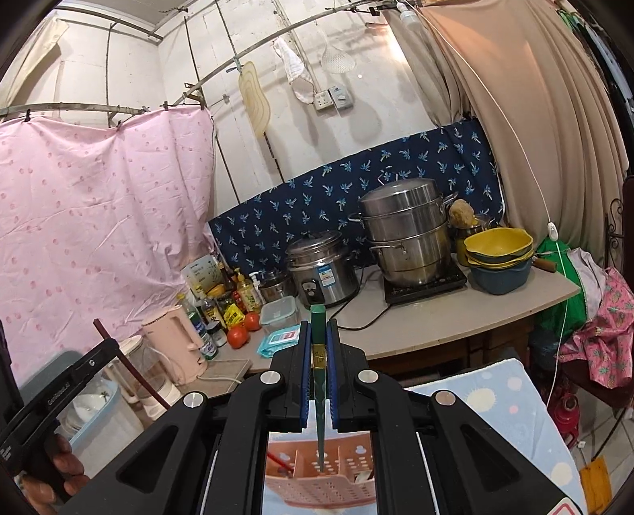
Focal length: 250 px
Find the depth of point (x=139, y=240). Tell me briefly.
32.8 inches.

i need the depth for point (x=524, y=325)
Tell me briefly.
Somewhere near 23.0 inches.

Along the viewing direction, how far away is point (x=263, y=173)? Tell me briefly.
I'd estimate 48.4 inches.

Estimate the distance from the camera to point (x=180, y=334). Tell me briefly.
It's 26.7 inches away.

